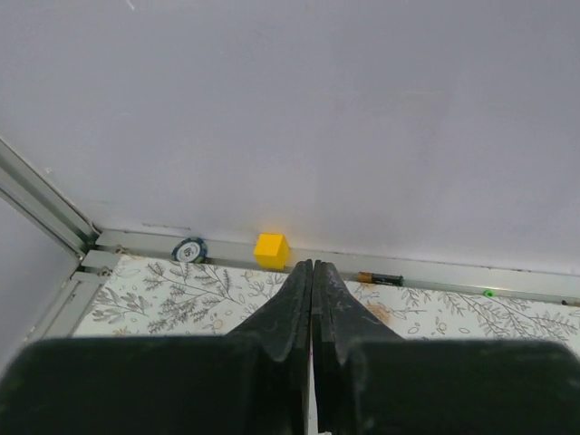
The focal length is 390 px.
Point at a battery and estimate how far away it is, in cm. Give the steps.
Position in the image: (380, 278)
Edges: (357, 276), (403, 281)
Apparent size = √((403 - 357)² + (281 - 276)²) = 46 px
True size ≈ 4.2 cm
Depth = focal length × true size / apparent size = 390 × 4.2 / 46 = 35.6 cm
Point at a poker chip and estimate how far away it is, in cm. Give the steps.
Position in the image: (190, 249)
Edges: (172, 250), (207, 250)
Apparent size = 207 - 172 = 35 px
True size ≈ 4.0 cm
Depth = focal length × true size / apparent size = 390 × 4.0 / 35 = 44.6 cm
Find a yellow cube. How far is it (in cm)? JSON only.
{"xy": [271, 249], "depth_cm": 38.0}
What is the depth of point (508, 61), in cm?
19.8
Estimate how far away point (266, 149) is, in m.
0.29
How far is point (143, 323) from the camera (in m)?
0.36
